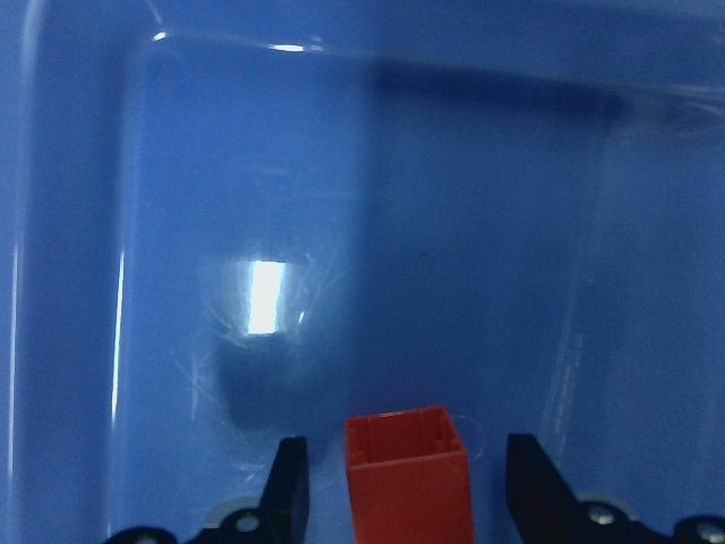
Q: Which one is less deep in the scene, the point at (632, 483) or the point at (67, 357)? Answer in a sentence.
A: Looking at the point at (632, 483) and the point at (67, 357), the camera sits closer to the point at (67, 357).
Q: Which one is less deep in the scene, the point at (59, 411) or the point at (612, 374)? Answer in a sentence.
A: Looking at the point at (59, 411) and the point at (612, 374), the camera sits closer to the point at (59, 411).
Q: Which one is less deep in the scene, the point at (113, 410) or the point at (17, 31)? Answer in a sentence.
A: Looking at the point at (113, 410) and the point at (17, 31), the camera sits closer to the point at (17, 31).
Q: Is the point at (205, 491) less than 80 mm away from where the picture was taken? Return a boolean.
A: false
